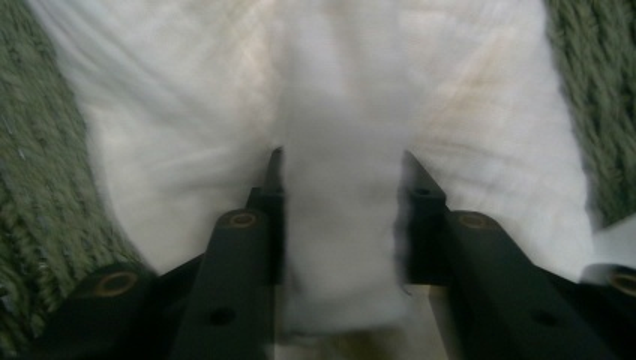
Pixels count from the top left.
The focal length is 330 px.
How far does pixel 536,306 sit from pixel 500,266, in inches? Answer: 0.4 inches.
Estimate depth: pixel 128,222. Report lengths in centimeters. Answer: 11.3 centimeters.
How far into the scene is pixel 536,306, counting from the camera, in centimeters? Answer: 5.3 centimeters.
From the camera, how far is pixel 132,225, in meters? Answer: 0.114 meters.
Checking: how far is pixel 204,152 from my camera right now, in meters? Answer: 0.113 meters.
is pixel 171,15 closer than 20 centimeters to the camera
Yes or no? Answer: Yes.
